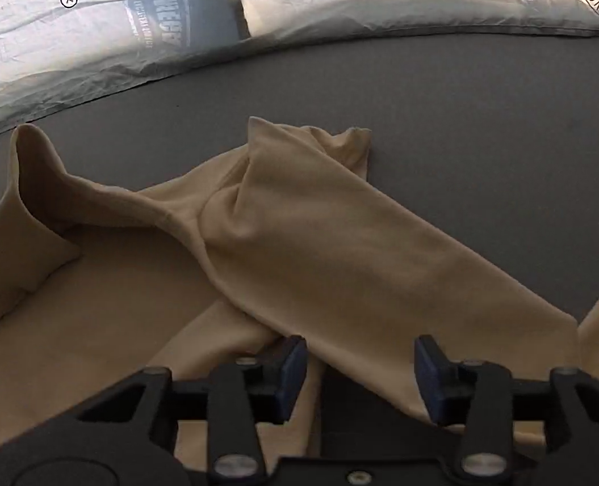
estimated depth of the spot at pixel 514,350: 7.8 inches
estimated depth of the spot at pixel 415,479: 2.0 inches
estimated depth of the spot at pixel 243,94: 17.1 inches
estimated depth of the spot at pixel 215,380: 3.5 inches
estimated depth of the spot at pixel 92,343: 10.9 inches
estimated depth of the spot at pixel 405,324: 8.5 inches
